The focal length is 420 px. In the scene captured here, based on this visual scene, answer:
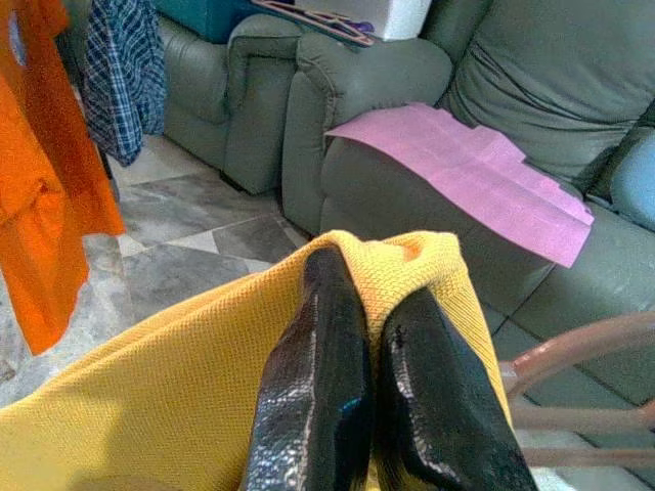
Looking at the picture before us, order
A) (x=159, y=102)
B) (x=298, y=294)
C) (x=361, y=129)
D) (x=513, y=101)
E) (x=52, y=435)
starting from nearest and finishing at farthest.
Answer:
(x=298, y=294) → (x=52, y=435) → (x=159, y=102) → (x=361, y=129) → (x=513, y=101)

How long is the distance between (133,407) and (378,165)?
86.7cm

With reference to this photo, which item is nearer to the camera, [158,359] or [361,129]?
[158,359]

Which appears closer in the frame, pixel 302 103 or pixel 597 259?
pixel 597 259

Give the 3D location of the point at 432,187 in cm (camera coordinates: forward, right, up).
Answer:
(87.2, 21.8, 12.2)

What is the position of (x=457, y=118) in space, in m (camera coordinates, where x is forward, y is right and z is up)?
(1.266, 0.397, 0.393)

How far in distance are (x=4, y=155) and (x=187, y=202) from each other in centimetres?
77.8

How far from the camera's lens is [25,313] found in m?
0.73

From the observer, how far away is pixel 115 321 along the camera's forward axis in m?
0.93

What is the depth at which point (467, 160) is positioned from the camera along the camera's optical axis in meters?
0.98

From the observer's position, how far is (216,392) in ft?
0.38

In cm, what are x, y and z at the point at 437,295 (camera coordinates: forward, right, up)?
(9.2, 2.4, -1.1)

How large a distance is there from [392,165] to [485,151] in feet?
0.96

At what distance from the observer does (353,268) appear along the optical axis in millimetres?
80

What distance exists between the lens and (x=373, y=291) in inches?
2.88

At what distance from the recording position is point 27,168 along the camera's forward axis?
55.8 centimetres

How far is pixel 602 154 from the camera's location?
1.15 metres

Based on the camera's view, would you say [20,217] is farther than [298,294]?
Yes

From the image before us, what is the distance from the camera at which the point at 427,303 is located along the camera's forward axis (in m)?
0.07

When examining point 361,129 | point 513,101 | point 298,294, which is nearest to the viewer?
point 298,294

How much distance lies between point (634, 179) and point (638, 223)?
0.11 m

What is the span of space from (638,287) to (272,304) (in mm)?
919

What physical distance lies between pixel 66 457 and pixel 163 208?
1209 millimetres
